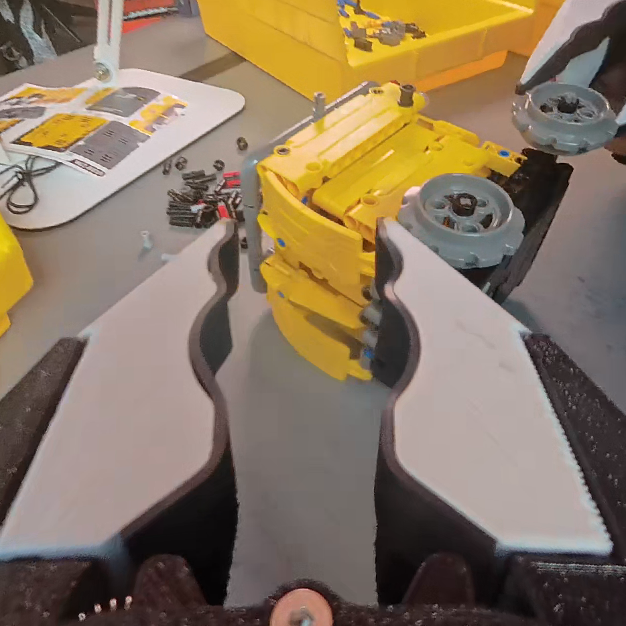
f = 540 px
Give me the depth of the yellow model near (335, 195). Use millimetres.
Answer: Approximately 207 millimetres.
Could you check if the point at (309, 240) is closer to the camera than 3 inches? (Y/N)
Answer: N
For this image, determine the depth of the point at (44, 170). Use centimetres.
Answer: Roughly 37.6 centimetres from the viewpoint.
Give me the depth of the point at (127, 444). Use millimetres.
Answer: I'd say 76 millimetres.
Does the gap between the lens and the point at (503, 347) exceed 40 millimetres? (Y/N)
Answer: Y
